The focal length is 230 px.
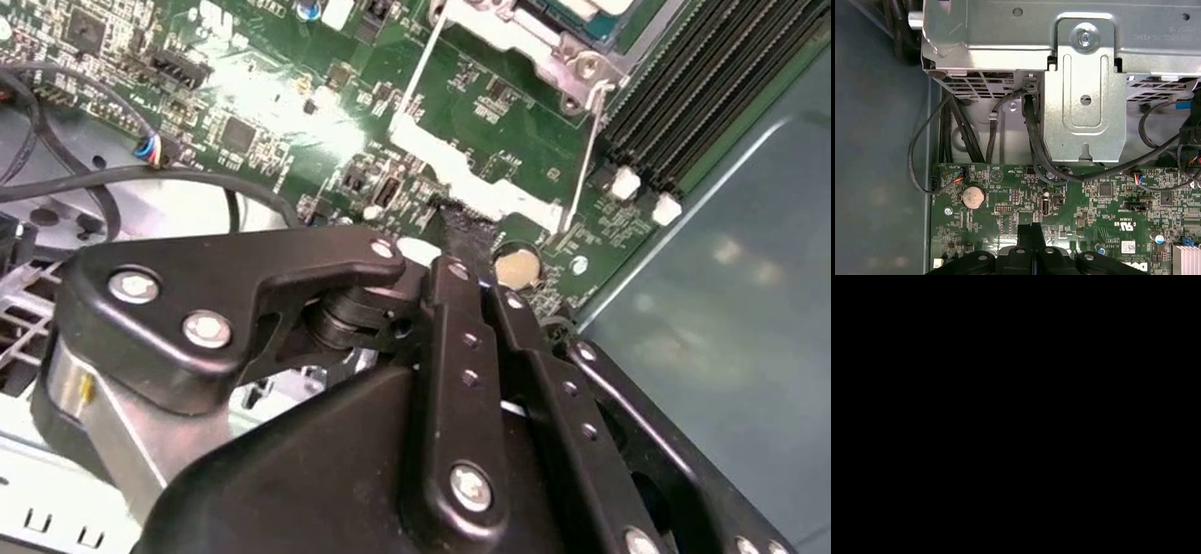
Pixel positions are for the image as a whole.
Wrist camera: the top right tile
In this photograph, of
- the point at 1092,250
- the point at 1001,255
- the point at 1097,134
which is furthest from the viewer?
the point at 1092,250

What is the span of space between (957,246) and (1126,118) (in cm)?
20.6

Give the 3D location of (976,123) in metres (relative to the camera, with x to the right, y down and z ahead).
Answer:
(-0.041, -0.016, 0.231)

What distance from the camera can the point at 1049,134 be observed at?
13.1 cm

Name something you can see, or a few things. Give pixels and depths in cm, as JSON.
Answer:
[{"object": "green board", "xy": [1007, 197], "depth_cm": 21.1}]

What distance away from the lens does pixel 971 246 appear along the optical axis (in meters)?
0.209

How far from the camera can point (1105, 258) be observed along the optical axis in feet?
0.325

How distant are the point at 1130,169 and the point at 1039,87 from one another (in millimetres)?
120

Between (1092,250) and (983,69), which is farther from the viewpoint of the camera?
(1092,250)

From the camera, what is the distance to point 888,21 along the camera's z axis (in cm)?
12.5

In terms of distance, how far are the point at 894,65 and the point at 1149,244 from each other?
0.849 feet

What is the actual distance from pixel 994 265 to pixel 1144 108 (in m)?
0.211

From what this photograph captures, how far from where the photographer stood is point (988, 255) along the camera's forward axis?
9.5cm

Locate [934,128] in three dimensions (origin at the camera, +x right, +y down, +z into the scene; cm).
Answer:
(-7.9, -1.1, 21.7)

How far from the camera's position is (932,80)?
0.678ft

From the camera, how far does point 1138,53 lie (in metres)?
0.133

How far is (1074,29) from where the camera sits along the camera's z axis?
13.2cm
